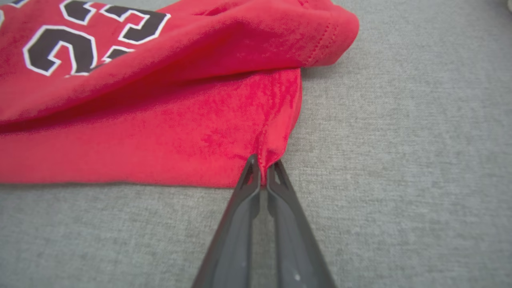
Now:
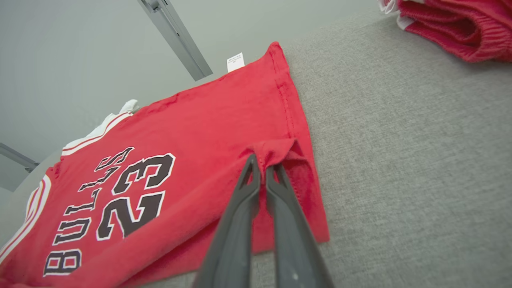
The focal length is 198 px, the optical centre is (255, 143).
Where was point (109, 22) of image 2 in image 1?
out of view
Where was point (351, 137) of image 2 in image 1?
[448, 107]
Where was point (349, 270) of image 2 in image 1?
[426, 266]
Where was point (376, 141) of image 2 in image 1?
[478, 123]
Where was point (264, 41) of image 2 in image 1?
out of view
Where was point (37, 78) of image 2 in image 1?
out of view
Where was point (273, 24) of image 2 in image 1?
out of view
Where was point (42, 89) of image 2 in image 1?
out of view
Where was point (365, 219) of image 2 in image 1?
[454, 210]
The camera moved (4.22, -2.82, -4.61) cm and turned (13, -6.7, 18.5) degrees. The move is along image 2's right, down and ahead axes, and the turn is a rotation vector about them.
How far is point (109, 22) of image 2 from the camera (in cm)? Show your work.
Same point in image 1: out of view, so can't triangulate
Depth ≈ 54.3 cm
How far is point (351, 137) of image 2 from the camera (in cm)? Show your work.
Same point in image 1: (448, 107)
Lens distortion: too large to triangulate
Depth ≈ 14.9 cm
